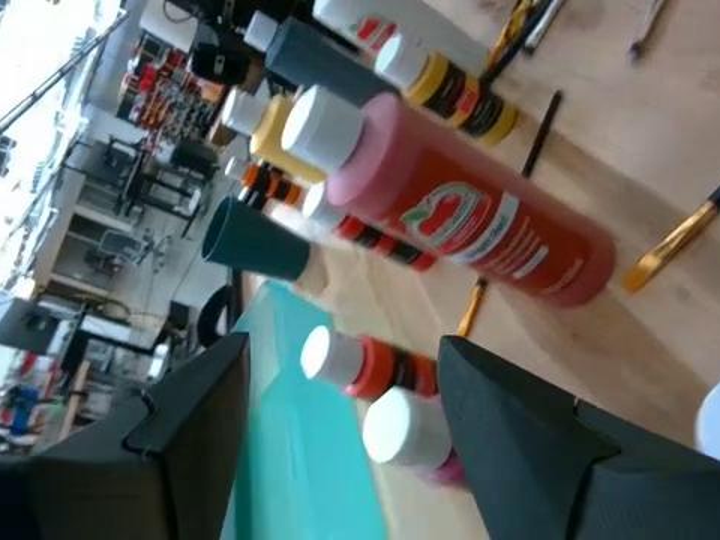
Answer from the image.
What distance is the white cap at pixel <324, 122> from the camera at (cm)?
18.1 centimetres

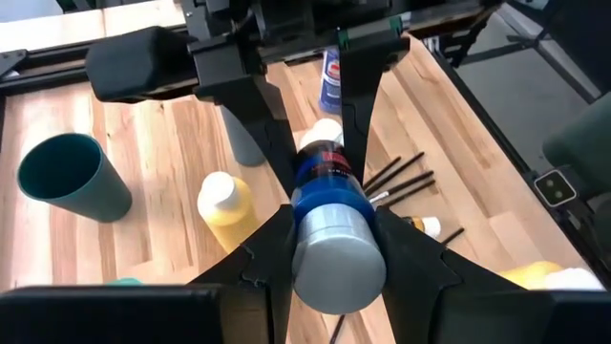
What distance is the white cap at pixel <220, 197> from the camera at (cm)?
26.2 centimetres

